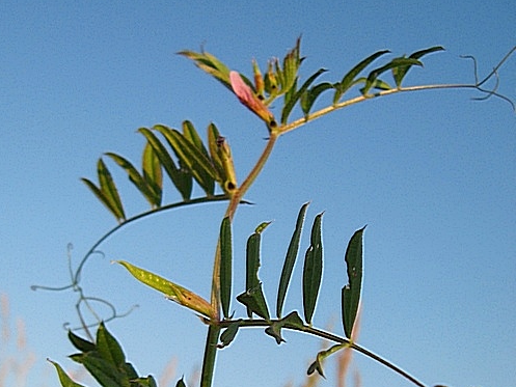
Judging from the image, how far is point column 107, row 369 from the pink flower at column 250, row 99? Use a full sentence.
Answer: Measured in 3D, the distance from point column 107, row 369 to the pink flower at column 250, row 99 is 0.075 m.
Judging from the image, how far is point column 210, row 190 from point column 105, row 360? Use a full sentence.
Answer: Measured in 3D, the distance from point column 210, row 190 to point column 105, row 360 is 0.057 m.
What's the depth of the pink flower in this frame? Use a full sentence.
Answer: Seen from the camera, the pink flower lies at a depth of 0.310 m.
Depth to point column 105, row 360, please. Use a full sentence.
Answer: The camera is separated from point column 105, row 360 by 0.305 m.
